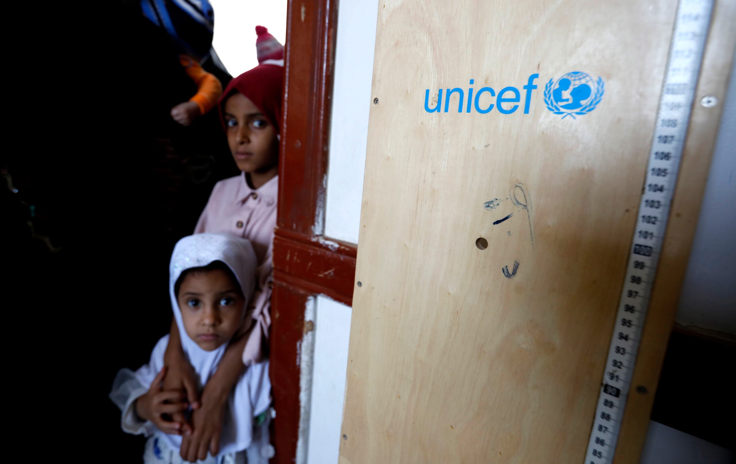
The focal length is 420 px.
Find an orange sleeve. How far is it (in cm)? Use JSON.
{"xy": [202, 84], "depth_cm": 107.3}
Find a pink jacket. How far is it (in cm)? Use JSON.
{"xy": [258, 230], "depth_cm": 98.3}
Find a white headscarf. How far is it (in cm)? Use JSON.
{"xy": [209, 360], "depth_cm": 91.6}
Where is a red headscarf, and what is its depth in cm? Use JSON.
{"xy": [258, 92], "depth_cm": 92.5}
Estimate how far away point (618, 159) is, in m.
0.436
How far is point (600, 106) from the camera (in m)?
0.439
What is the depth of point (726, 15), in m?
0.393
